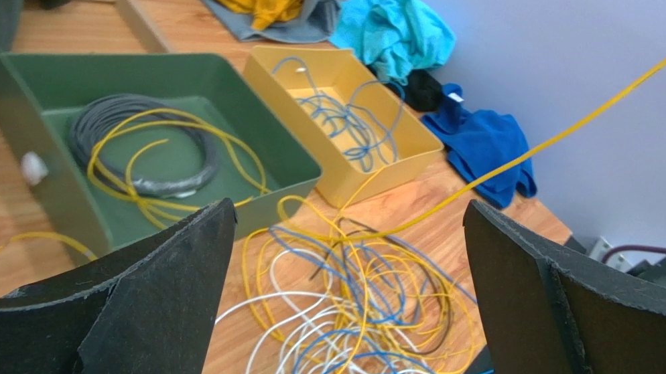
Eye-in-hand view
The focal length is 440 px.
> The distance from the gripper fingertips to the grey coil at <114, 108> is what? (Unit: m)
0.33
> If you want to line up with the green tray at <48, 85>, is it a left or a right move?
left
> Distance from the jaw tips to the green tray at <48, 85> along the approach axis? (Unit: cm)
19
